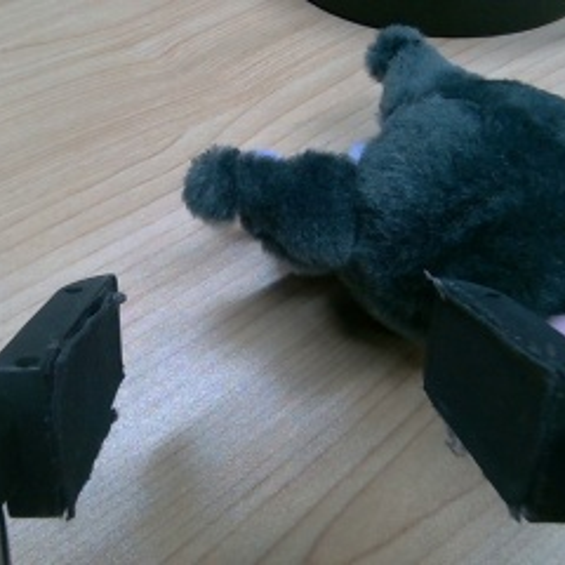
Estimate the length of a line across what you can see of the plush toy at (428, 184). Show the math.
Physical size: about 5.9 cm
Edges: (373, 314), (475, 76)
Apparent size = sqrt((475 - 373)^2 + (314 - 76)^2) = 259 px
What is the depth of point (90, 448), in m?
0.084
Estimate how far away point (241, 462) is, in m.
0.119
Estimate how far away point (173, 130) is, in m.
0.184
